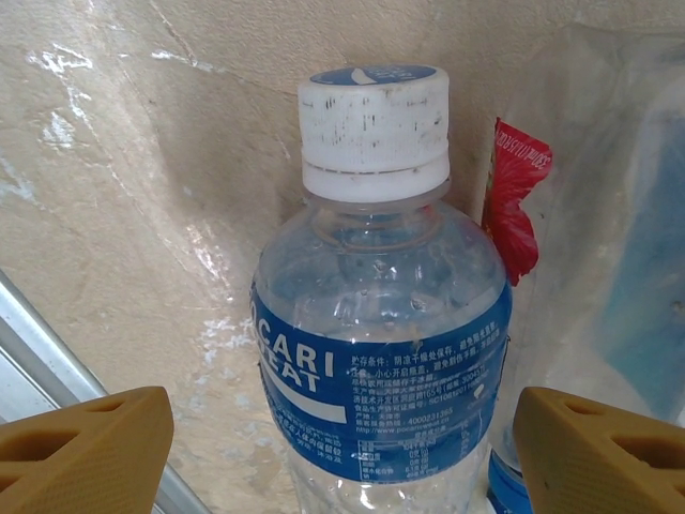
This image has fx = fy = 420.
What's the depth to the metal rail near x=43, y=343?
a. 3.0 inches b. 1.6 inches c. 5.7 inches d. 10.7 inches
c. 5.7 inches
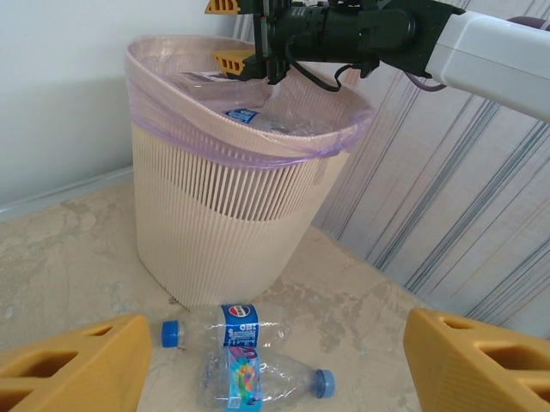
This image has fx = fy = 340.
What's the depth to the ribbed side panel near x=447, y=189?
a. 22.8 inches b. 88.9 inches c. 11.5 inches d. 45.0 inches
a. 22.8 inches
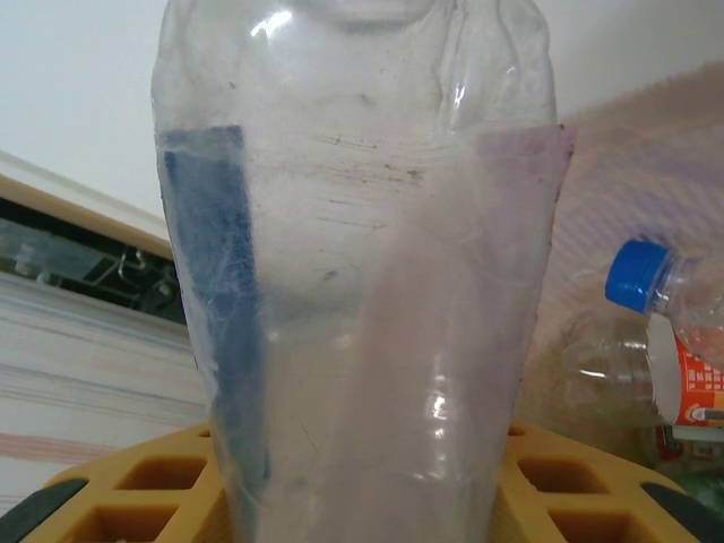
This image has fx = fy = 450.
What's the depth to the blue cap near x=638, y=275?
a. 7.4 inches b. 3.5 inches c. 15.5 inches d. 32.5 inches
a. 7.4 inches
